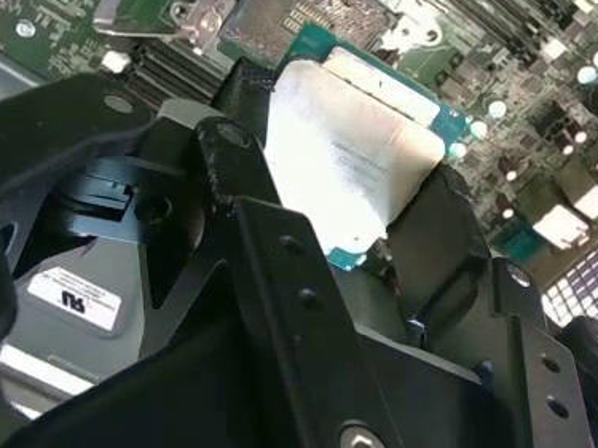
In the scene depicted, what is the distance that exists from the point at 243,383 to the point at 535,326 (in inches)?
2.35

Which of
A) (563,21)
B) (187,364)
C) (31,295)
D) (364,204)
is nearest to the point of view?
(187,364)

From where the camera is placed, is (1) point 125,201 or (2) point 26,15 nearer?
(1) point 125,201

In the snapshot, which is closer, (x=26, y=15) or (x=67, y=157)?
(x=67, y=157)

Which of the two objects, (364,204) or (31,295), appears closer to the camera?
(364,204)

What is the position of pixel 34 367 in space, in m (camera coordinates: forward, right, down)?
(0.177, -0.073, 0.039)

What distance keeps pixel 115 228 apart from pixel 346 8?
0.618 ft

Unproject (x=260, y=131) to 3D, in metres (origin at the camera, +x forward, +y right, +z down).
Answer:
(0.127, -0.008, -0.019)

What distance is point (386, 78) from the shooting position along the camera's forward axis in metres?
0.139

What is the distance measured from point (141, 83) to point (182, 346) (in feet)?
0.743

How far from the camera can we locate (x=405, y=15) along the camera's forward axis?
10.40 inches

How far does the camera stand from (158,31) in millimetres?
272

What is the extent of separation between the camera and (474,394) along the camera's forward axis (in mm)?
94

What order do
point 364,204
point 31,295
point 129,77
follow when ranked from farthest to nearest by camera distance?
point 129,77, point 31,295, point 364,204

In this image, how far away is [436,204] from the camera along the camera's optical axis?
5.77 inches

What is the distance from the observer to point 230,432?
0.232ft

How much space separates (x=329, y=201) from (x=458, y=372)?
66mm

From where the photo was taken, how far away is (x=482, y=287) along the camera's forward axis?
0.122 metres

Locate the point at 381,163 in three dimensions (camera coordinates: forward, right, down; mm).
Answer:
(149, 20, -14)

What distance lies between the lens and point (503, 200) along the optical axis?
0.318 meters

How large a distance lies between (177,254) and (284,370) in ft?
0.146

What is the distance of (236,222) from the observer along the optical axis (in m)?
0.090

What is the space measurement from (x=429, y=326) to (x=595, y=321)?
0.031 metres
